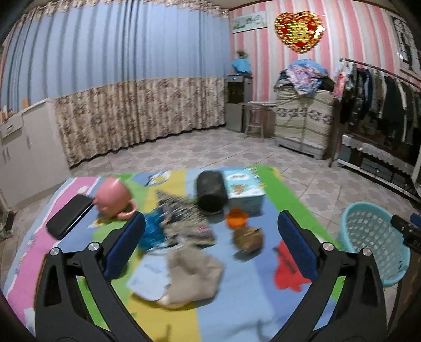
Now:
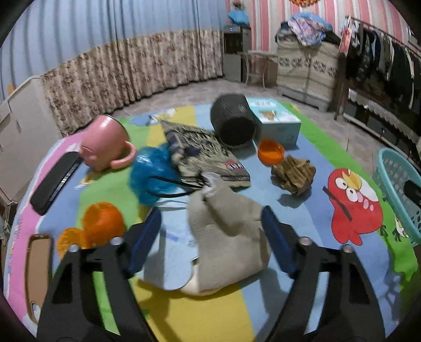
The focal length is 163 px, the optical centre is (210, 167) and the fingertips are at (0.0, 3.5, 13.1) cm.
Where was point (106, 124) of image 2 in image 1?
[115, 184]
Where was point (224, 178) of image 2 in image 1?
[195, 238]
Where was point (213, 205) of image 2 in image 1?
[179, 256]
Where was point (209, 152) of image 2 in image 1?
[188, 218]
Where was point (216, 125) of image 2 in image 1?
[196, 197]
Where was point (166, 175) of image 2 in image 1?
[155, 234]
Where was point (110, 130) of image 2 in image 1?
[118, 191]
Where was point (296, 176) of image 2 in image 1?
[244, 241]
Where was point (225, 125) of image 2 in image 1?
[202, 199]
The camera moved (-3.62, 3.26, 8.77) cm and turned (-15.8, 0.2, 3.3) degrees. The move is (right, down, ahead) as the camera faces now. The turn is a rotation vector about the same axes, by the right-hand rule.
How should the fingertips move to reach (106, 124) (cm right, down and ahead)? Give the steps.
In image 1: (115, 184)
Lens distortion: too large to triangulate
Depth ≈ 20.7 cm
Right of the camera ≈ -16.0 cm
Down from the camera ≈ -6.7 cm
Offset = (right, down, depth) - fingertips = (-16.0, -6.7, 20.7) - (0.0, 3.5, 13.1) = (-16.0, -10.2, 7.6) cm
Between the fingers? no
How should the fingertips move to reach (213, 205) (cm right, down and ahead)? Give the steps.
In image 1: (179, 256)
Lens distortion: too large to triangulate
Depth ≈ 11.7 cm
Right of the camera = (x - centre x) × depth / focal length = (213 - 210) × 11.7 / 163 = 0.2 cm
Down from the camera = (y - centre y) × depth / focal length = (205 - 167) × 11.7 / 163 = 2.7 cm
Offset = (right, down, depth) - fingertips = (0.2, 2.7, 11.7) - (0.0, 3.5, 13.1) = (0.2, -0.8, -1.4) cm
Between the fingers? maybe
